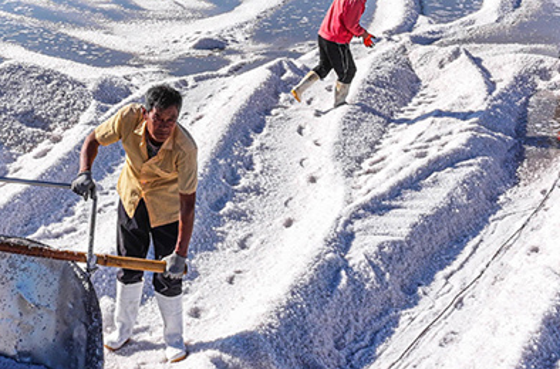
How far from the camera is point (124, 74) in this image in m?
9.73

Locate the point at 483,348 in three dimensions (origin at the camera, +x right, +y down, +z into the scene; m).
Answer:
(1.05, 0.84, 4.38)

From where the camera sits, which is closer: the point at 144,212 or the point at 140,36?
the point at 144,212

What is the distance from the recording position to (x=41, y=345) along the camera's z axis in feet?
13.0

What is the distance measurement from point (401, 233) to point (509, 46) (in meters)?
6.89

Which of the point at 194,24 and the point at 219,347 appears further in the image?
the point at 194,24

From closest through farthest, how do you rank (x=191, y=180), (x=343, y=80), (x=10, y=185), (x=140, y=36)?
(x=191, y=180) < (x=10, y=185) < (x=343, y=80) < (x=140, y=36)

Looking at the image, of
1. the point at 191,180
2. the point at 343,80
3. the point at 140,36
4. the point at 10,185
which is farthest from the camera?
the point at 140,36

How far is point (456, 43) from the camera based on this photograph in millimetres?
11843

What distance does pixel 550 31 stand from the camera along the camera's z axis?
499 inches

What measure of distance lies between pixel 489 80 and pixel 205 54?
149 inches

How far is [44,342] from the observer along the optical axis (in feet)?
12.9

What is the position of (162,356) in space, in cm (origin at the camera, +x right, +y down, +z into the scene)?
(-61, 89, 429)

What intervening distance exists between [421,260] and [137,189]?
2311 millimetres

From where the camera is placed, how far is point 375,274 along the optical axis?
520 cm

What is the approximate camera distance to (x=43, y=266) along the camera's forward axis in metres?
3.84

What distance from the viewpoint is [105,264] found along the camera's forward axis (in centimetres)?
373

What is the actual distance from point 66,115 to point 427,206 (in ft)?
12.3

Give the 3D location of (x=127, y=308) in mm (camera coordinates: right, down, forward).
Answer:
(-799, 646, 4301)

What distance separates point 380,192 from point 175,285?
2.57 metres

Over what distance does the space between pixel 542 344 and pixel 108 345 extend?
223 cm

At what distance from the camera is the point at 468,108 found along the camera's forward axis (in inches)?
324

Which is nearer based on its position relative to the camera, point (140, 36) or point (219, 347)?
point (219, 347)
